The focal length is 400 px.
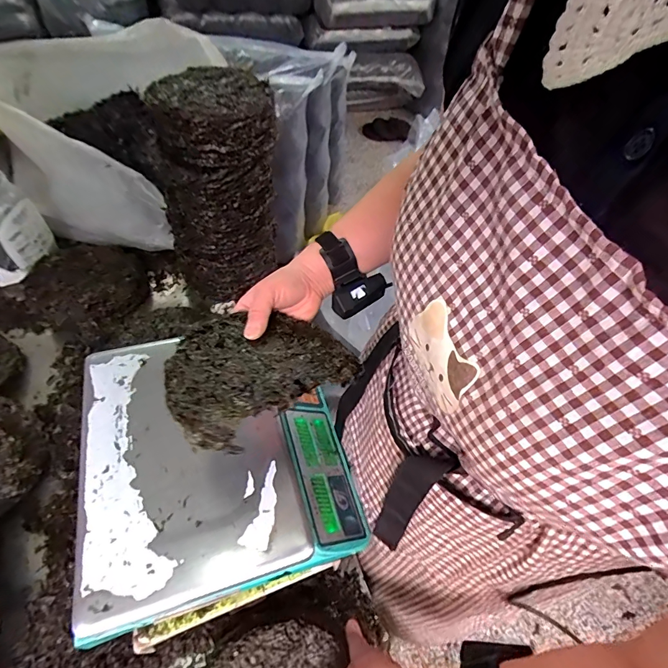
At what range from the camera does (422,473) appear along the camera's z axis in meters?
0.344

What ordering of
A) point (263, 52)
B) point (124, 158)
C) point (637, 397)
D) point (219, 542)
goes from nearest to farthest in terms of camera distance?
point (637, 397), point (219, 542), point (124, 158), point (263, 52)

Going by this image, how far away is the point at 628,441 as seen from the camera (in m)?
0.167

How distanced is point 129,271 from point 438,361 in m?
0.771

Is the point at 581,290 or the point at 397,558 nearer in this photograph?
the point at 581,290

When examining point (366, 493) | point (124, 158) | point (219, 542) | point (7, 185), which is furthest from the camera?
point (124, 158)

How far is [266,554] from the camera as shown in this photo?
16.46 inches

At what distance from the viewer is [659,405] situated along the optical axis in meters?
0.161

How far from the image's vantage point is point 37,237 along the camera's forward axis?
80.2 centimetres

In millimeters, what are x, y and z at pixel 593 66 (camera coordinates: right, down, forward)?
(112, -116, 174)

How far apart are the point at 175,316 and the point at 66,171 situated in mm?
368

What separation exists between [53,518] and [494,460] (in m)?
0.647

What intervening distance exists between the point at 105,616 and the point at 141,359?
293 millimetres

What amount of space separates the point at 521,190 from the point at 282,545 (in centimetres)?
40.2

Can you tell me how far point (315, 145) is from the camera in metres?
1.467

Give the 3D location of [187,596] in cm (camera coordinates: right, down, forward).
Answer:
(-14.4, 25.8, 39.4)

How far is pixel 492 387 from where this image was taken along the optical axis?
217mm

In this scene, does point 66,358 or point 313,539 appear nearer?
point 313,539

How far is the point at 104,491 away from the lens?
44.2 cm

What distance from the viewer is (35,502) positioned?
0.601 metres

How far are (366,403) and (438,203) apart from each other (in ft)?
0.916

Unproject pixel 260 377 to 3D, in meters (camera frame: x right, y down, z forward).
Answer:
(-0.073, 0.043, 0.395)

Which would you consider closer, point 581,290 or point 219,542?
point 581,290
